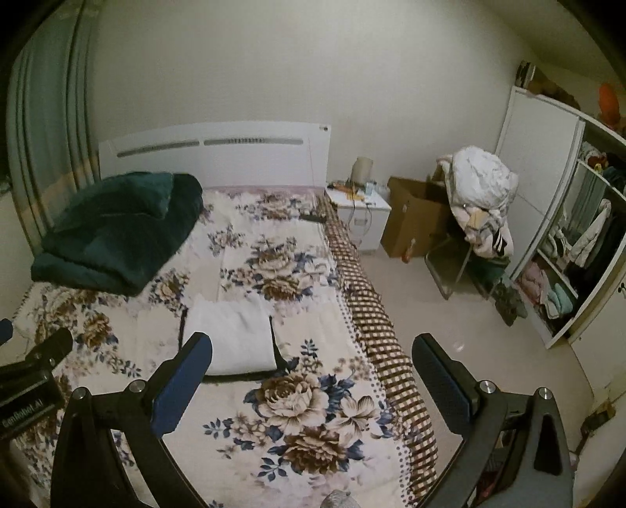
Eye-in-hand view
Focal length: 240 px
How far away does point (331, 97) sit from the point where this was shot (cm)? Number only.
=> 134.9
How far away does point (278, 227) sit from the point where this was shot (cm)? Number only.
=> 119.3
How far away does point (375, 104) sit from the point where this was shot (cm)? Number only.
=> 141.1
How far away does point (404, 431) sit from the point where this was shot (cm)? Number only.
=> 50.2
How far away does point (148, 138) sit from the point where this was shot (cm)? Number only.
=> 123.3
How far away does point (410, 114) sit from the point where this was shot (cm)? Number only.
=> 147.5
